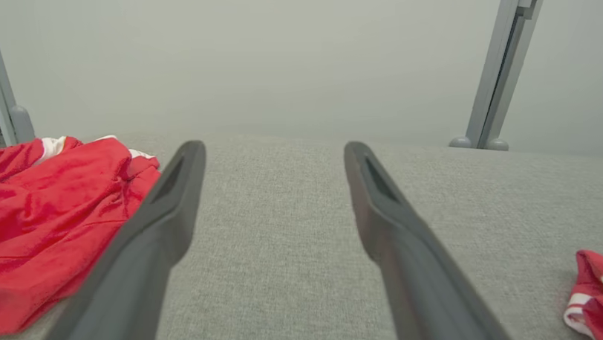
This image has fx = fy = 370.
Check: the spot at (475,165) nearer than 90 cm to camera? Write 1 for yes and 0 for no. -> 1
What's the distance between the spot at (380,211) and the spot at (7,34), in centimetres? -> Approximately 93.2 cm.
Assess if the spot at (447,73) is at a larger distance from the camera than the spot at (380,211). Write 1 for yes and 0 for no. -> 1
